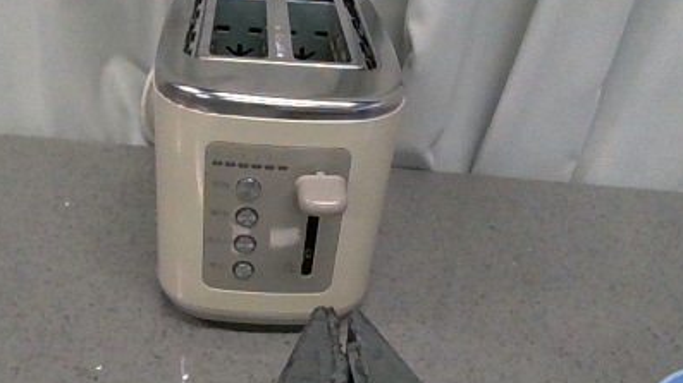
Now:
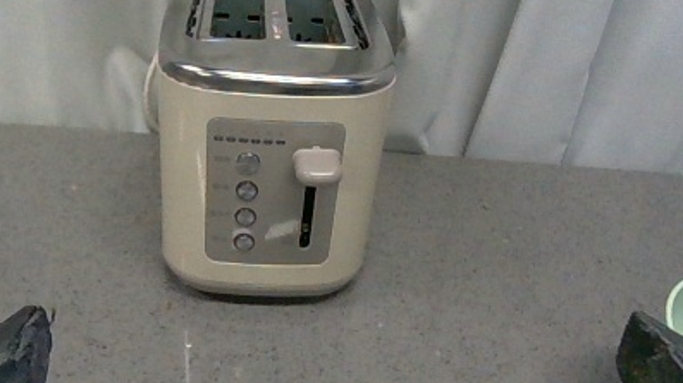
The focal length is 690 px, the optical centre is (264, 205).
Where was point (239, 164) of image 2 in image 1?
[239, 189]
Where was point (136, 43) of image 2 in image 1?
[134, 53]
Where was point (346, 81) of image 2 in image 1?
[352, 104]
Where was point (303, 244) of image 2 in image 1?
[305, 272]
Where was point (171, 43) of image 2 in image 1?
[168, 62]
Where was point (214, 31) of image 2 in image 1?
[214, 46]
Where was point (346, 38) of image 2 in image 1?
[352, 55]
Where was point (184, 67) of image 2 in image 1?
[182, 88]
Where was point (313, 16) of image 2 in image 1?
[317, 29]
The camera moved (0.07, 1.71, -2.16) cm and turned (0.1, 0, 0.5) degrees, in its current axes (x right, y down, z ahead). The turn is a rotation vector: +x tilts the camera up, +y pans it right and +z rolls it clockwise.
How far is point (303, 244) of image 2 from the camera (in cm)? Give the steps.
In image 1: (305, 272)
Lens distortion: small
Without the rotation = (305, 272) rotated by (-0.1, 0, -0.5) degrees = (306, 273)
Disparity in y = 273 − 244 = 29 px
Pixels from centre = 273 − 205 = 68 px
Depth = (focal length × move down − pixels from centre × move ahead) / disparity = (690 × 1.71 − 68 × (-2.16)) / 29 = (1179.9 − (-146.88)) / 29 = 1326.78 / 29 = 45.8 cm
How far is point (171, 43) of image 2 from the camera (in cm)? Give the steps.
In image 1: (168, 62)
Lens distortion: small
Without the rotation = (168, 62) rotated by (-0.1, 0, -0.5) degrees = (167, 64)
Disparity in y = 64 − 43 = 21 px
Pixels from centre = 64 − 205 = -141 px
Depth = (focal length × move down − pixels from centre × move ahead) / disparity = (690 × 1.71 − (-141) × (-2.16)) / 21 = (1179.9 − 304.56) / 21 = 875.34 / 21 = 41.7 cm
